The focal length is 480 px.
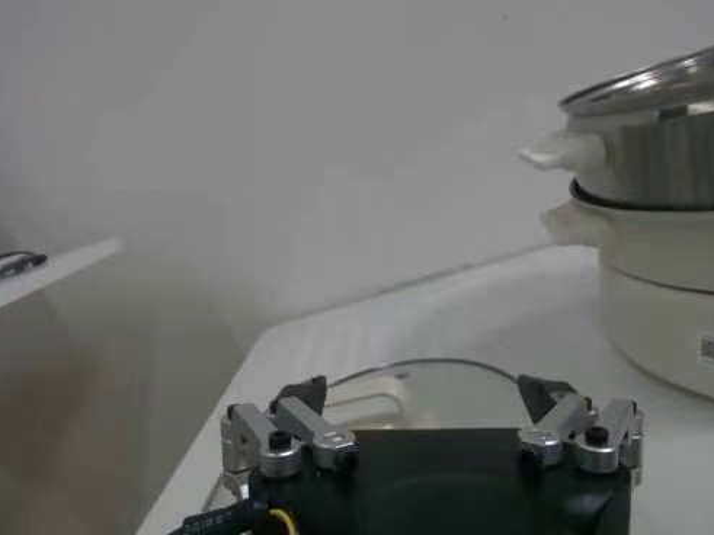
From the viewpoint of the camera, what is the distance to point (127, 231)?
2.463 ft

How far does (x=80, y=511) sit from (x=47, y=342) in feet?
1.163

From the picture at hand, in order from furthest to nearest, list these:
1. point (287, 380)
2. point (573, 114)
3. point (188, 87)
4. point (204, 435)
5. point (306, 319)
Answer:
1. point (306, 319)
2. point (188, 87)
3. point (287, 380)
4. point (204, 435)
5. point (573, 114)

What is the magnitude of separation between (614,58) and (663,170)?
435 millimetres

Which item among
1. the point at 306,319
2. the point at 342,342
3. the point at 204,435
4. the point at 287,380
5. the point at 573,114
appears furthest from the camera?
the point at 306,319

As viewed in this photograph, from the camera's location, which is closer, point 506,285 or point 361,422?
point 361,422

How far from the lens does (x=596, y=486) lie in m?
0.130

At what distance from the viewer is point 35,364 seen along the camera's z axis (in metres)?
0.841

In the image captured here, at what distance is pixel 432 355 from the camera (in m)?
0.512

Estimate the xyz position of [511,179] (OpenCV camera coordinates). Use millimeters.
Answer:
(223, -126, 672)

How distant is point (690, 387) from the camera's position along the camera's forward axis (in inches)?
12.37

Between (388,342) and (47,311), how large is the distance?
582mm

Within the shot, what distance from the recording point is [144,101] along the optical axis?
68.7 cm

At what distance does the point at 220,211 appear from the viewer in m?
0.728

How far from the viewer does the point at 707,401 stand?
0.315 metres

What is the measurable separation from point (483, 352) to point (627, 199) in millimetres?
228

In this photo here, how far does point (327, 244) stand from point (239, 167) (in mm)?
168

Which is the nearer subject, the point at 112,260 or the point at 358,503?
the point at 358,503

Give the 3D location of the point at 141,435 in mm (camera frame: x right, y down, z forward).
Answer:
(-377, 296, 871)

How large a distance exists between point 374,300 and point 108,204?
419 millimetres

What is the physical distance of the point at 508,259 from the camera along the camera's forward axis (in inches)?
27.60

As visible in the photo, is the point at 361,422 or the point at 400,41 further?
the point at 400,41

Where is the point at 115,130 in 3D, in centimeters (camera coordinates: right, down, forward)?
(-33.8, -19.3, 70.3)
